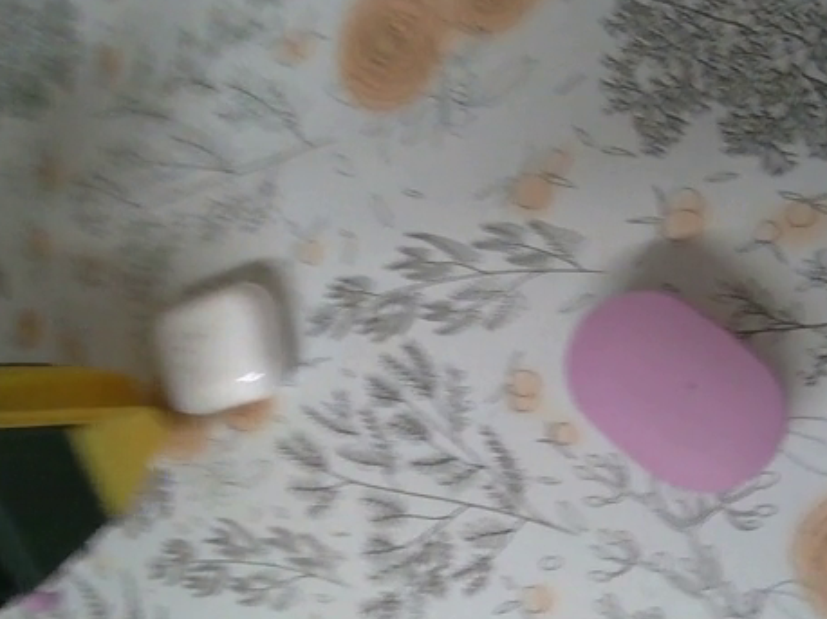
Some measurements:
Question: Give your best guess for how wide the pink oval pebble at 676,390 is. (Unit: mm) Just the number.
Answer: 40

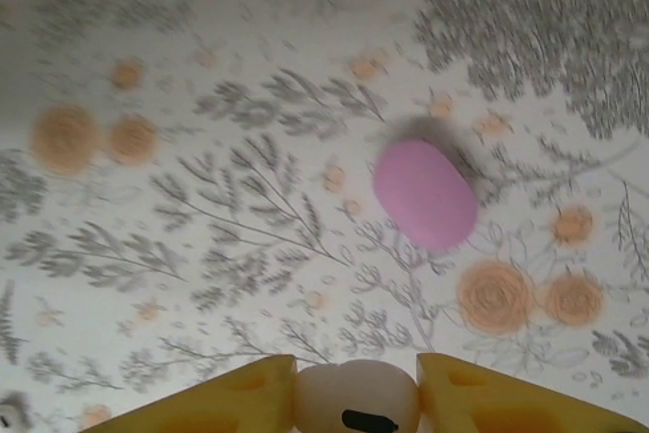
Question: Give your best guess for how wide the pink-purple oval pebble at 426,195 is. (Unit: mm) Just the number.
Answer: 41

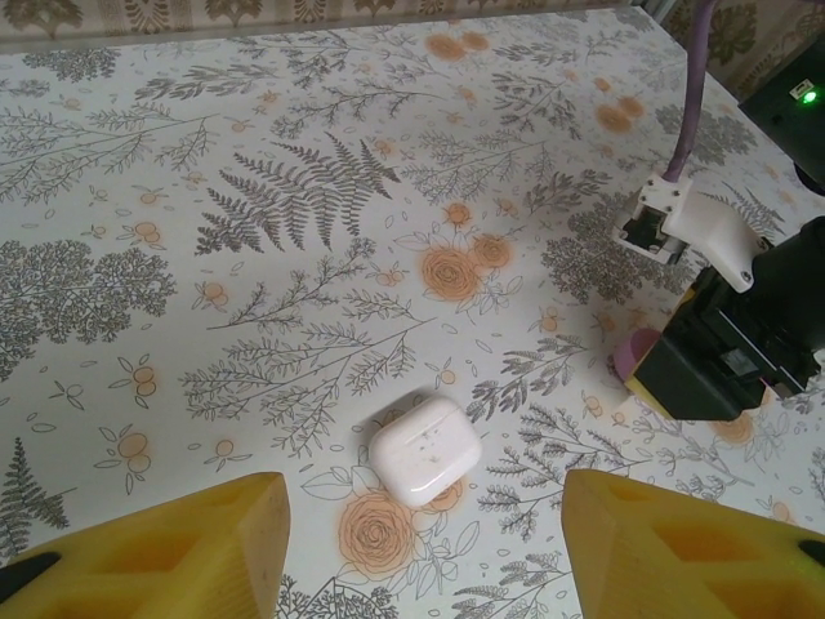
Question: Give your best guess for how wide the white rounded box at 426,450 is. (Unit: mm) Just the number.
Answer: 56

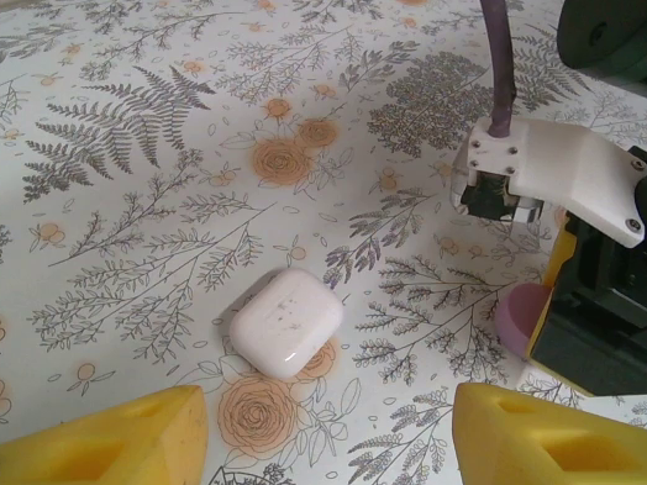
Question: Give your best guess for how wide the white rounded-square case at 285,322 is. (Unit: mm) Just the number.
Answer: 58

